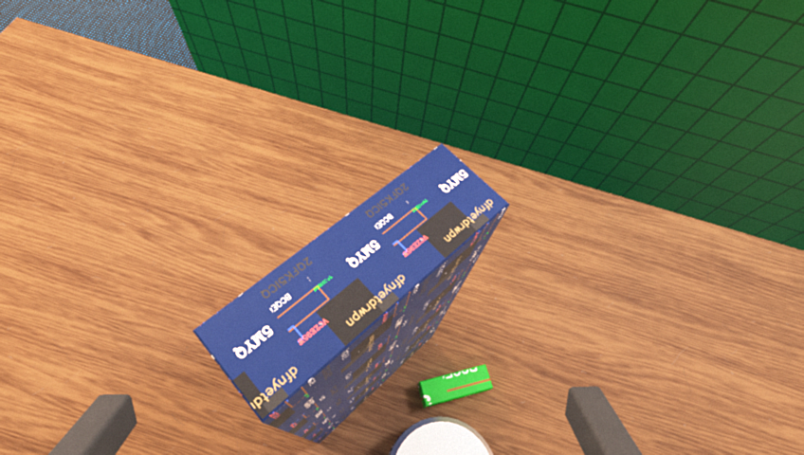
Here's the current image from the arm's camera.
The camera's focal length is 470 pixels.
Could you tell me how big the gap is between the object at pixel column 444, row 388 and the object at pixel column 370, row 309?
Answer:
0.021 m.
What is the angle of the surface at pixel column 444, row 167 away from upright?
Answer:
90°.
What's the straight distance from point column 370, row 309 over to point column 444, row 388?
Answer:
0.242 m.
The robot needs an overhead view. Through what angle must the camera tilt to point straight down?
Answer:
26°.
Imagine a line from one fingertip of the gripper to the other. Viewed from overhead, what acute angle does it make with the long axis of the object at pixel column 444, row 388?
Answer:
14°.
